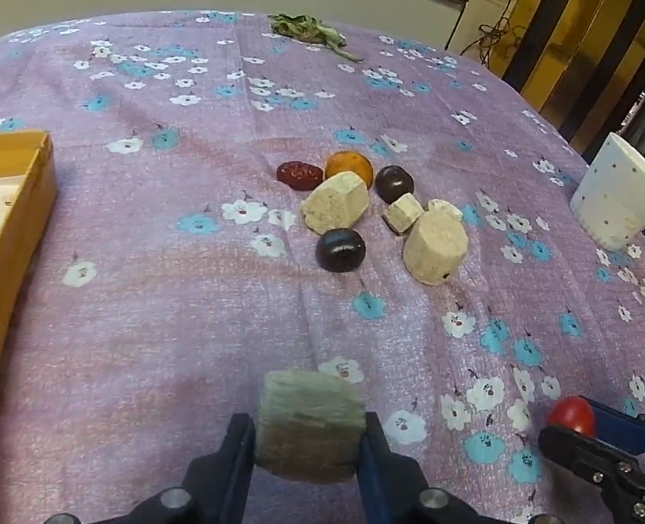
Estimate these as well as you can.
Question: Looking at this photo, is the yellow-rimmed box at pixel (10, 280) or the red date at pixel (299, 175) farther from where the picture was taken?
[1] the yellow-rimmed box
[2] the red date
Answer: 2

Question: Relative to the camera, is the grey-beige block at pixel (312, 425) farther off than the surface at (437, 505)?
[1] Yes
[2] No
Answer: 1

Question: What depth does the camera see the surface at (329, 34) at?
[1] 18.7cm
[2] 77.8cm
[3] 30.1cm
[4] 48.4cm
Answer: 4

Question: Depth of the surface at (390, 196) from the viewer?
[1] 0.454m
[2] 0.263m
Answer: 2

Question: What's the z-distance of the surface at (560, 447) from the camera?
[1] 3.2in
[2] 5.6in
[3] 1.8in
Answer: 2

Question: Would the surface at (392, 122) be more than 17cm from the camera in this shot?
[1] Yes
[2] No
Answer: 1

